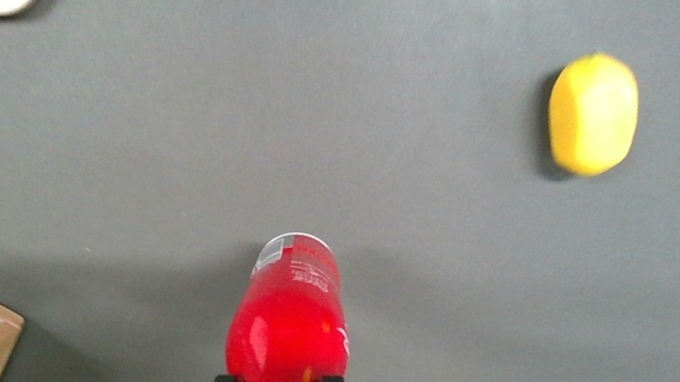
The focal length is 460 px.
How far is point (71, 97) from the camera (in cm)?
34.7
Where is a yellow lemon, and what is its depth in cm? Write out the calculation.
Location: (593, 102)
Endpoints: (593, 54), (593, 174)
Apparent size = 174 - 54 = 120 px
Actual size ≈ 8.3 cm
Depth = focal length * actual size / apparent size = 460 * 8.3 / 120 = 31.8 cm
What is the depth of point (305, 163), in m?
0.361
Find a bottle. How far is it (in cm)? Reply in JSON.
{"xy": [287, 338], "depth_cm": 16.8}
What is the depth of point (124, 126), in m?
0.352
